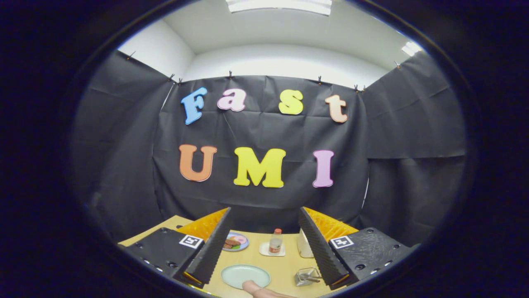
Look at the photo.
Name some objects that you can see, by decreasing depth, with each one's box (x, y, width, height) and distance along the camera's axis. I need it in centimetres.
1. yellow foam letter: [279, 89, 24, 26], 97.7 cm
2. pink foam letter: [217, 89, 29, 23], 96.2 cm
3. blue foam letter: [181, 87, 26, 38], 94.7 cm
4. yellow foam letter: [234, 147, 52, 41], 90.4 cm
5. pink foam letter: [312, 150, 22, 37], 90.0 cm
6. orange foam letter: [179, 144, 38, 38], 88.3 cm
7. plate with food: [223, 232, 26, 20], 57.1 cm
8. bottle with red cap: [269, 228, 13, 26], 45.8 cm

